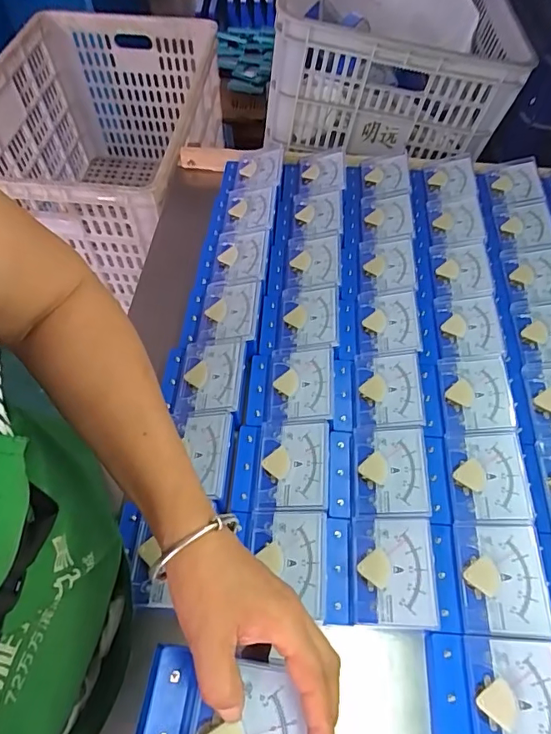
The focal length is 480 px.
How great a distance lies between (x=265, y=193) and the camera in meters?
0.66

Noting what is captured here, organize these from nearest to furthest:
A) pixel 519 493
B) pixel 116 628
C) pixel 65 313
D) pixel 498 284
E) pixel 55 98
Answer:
pixel 65 313 → pixel 116 628 → pixel 519 493 → pixel 498 284 → pixel 55 98

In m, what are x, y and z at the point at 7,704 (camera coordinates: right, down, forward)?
(-0.149, 0.187, 0.271)

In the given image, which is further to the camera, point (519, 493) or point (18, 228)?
point (519, 493)

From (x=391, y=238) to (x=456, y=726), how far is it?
0.51 metres

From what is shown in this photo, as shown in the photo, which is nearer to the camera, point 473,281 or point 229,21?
point 473,281

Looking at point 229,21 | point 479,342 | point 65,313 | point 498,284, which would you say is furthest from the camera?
point 229,21

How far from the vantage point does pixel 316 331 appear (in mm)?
550

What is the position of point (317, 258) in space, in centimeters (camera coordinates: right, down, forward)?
(5.3, -13.9, 60.4)

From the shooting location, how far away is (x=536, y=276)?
0.59 m

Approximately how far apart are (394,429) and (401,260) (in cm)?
23.1

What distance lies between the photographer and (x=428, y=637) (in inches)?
16.35

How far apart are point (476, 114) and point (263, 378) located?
1.995ft

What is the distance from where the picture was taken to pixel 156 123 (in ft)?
3.96

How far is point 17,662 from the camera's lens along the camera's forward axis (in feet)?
0.91

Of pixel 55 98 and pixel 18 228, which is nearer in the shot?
pixel 18 228

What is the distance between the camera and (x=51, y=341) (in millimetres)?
310

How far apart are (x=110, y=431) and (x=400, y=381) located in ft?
1.05

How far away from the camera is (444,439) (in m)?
0.49

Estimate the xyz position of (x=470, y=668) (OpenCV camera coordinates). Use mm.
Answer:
(158, 244, 392)

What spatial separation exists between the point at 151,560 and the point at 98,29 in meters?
1.12

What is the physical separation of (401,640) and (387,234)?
46.5cm

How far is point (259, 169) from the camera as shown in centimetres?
69.9
